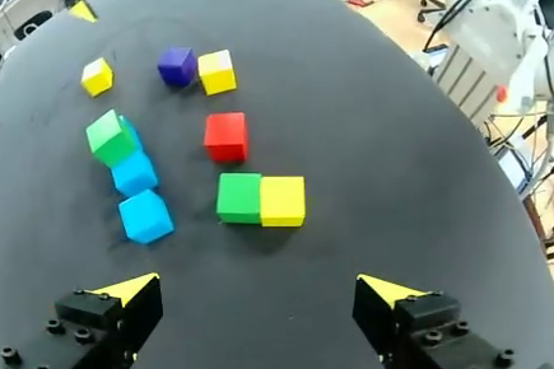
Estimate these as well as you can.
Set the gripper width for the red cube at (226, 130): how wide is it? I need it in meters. 0.035 m
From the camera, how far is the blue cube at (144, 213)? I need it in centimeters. 19.0 cm
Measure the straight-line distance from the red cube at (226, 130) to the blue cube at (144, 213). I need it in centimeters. 9.1 cm
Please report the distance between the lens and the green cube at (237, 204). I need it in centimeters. 18.8 cm
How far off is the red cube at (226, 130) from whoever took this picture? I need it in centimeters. 21.2 cm
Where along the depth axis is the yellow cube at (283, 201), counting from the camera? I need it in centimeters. 18.6 cm
